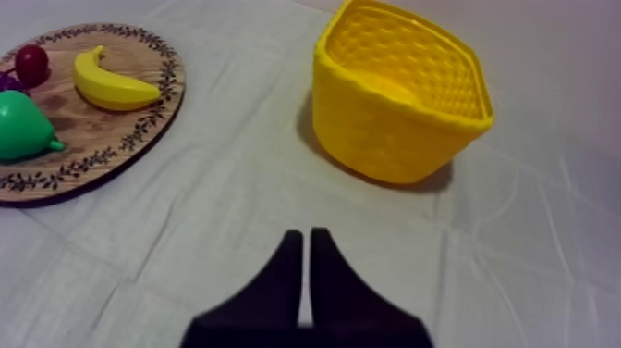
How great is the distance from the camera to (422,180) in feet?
1.247

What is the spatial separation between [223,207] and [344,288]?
0.732 ft

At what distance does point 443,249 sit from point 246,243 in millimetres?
184

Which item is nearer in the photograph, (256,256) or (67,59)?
(256,256)

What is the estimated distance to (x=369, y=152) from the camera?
32.8 cm

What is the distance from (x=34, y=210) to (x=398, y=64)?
457 millimetres

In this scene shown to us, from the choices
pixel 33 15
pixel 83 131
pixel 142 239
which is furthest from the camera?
pixel 33 15

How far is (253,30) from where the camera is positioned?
0.491 m

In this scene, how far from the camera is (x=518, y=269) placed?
1.098 ft

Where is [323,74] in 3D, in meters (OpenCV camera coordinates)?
(0.003, -0.083, 0.291)

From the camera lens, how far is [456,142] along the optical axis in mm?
301

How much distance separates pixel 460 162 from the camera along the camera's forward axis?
0.419 meters

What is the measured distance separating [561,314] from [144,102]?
1.625 ft

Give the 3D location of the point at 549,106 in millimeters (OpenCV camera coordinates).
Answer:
(445, -132, 587)

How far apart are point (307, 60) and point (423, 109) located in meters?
0.243

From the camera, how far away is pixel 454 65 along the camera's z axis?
0.425 meters

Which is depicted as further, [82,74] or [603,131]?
[603,131]

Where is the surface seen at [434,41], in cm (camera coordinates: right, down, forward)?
(14.9, -17.4, 42.9)

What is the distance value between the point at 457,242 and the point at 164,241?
0.893 feet

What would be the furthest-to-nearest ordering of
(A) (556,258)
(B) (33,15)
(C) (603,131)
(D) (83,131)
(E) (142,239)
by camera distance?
(C) (603,131)
(B) (33,15)
(A) (556,258)
(D) (83,131)
(E) (142,239)

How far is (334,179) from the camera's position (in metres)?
0.347

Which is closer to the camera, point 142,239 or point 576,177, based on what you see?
point 142,239

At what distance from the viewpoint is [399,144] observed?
1.018 ft
